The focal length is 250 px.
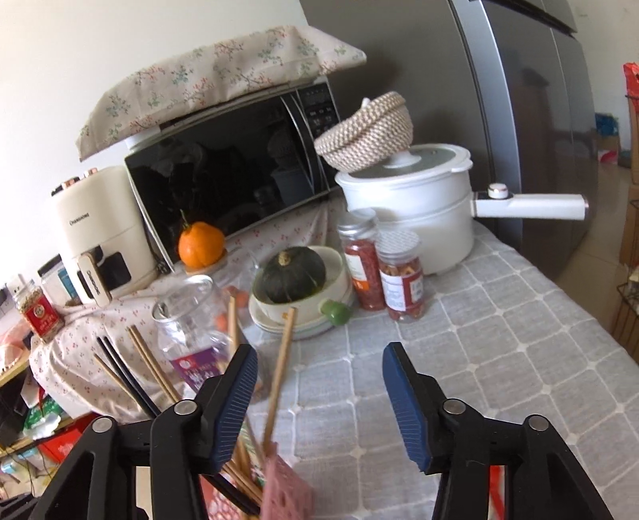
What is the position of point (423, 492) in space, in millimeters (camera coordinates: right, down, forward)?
(94, 206, 201)

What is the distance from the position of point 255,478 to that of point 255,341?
0.948 feet

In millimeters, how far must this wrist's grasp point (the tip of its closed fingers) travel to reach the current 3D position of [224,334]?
214

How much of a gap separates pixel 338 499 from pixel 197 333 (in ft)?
0.748

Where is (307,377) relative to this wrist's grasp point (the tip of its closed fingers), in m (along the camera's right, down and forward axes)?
(-0.019, 0.108, 0.246)

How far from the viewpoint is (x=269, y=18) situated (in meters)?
0.703

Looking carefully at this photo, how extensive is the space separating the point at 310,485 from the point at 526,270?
0.441m

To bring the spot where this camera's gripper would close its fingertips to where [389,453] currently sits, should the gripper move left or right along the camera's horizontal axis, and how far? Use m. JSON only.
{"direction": "right", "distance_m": 0.069}

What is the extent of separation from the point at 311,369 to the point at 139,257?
0.472 metres

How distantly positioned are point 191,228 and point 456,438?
46.8cm

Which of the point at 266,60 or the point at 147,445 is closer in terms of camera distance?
the point at 147,445

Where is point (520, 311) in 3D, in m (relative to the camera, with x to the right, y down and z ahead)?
(0.280, 0.060, 0.341)

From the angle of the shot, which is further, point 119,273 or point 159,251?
point 159,251

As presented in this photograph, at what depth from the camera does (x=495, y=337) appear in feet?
1.070

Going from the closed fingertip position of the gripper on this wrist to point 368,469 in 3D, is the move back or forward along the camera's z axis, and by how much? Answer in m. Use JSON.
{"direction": "forward", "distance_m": 0.113}

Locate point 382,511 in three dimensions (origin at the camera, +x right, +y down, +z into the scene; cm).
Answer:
(5.6, 22.1, 19.7)

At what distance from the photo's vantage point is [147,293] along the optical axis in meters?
0.563

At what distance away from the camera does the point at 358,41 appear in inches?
24.53

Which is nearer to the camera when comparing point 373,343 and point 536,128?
point 373,343

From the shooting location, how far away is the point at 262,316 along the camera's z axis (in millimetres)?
442

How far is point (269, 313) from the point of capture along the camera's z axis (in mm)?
428

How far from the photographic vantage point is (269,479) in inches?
6.66

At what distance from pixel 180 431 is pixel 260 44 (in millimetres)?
632

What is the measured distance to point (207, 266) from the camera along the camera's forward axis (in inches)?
18.34

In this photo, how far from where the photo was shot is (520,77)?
39.3cm

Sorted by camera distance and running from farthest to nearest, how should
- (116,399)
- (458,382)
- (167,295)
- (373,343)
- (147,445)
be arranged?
1. (116,399)
2. (373,343)
3. (167,295)
4. (458,382)
5. (147,445)

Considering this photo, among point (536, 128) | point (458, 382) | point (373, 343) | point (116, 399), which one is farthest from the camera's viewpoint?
point (116, 399)
